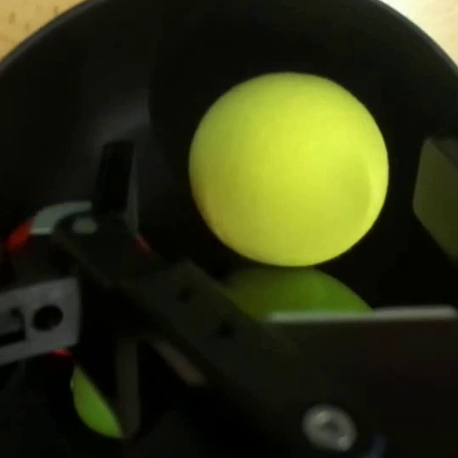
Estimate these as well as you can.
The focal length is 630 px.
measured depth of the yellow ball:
17.2 centimeters.
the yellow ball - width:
5.8 centimeters.
